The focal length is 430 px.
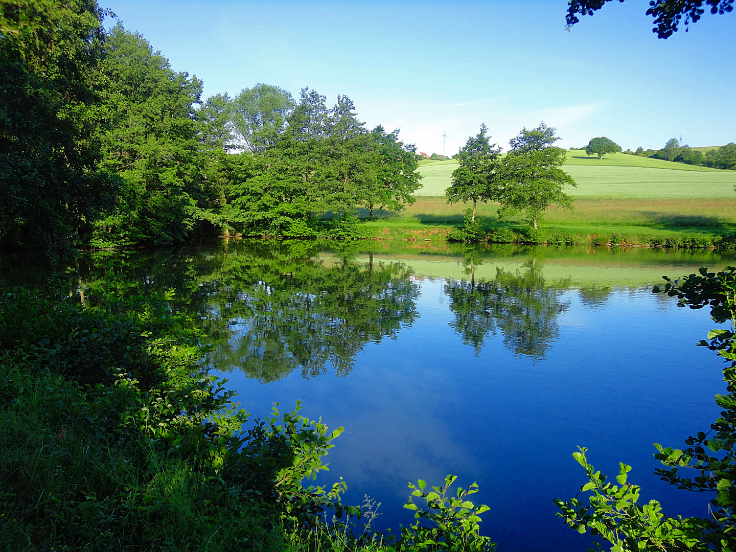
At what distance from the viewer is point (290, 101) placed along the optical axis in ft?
218

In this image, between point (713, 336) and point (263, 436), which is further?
point (263, 436)

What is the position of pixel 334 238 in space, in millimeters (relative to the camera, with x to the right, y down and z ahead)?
(-4016, -4378, 50438)

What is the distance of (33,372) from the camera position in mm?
5555

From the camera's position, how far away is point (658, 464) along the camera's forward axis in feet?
21.7

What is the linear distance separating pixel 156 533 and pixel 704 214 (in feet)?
187

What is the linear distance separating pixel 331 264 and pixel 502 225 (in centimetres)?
2885

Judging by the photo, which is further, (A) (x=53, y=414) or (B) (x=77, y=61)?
(B) (x=77, y=61)

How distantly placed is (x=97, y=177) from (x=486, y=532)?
15179mm

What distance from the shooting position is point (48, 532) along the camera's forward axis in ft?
9.42

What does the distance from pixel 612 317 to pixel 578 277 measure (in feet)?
29.4

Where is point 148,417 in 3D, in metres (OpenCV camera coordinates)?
(-2.34, 1.51, 4.55)

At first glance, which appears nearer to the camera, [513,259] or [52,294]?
[52,294]

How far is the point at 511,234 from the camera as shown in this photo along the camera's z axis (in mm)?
45594

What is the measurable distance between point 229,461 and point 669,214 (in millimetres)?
55893

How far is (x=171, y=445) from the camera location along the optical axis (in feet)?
13.4

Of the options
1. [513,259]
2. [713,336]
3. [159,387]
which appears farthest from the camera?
[513,259]

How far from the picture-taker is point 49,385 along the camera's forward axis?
4832 mm

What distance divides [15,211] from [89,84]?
6.22 metres

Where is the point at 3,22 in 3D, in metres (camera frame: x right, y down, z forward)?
(-9.03, -6.28, 10.59)

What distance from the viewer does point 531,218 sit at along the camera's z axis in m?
48.4

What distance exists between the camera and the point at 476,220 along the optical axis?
49.2 m

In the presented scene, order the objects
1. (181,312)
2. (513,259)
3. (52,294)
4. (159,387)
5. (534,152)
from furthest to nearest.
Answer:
(534,152)
(513,259)
(181,312)
(52,294)
(159,387)
